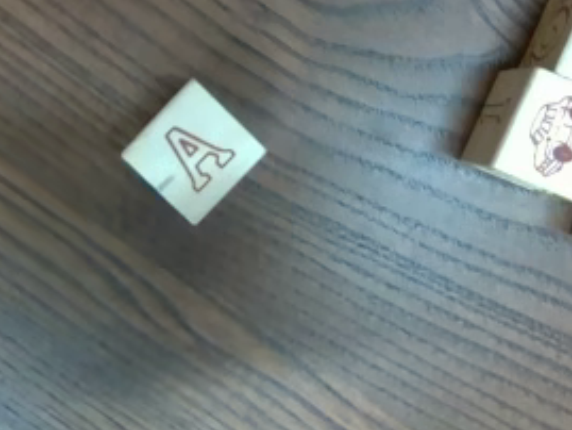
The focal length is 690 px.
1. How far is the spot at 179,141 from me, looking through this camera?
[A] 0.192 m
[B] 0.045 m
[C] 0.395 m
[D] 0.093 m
A
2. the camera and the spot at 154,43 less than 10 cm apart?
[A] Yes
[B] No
B
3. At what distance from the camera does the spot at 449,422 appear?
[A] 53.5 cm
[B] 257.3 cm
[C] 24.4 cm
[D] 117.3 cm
C
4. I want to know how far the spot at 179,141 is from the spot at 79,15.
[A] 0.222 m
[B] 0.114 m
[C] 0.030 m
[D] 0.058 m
D
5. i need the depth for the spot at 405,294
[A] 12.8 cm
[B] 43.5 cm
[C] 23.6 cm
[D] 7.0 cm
C
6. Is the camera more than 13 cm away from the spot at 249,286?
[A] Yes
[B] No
A
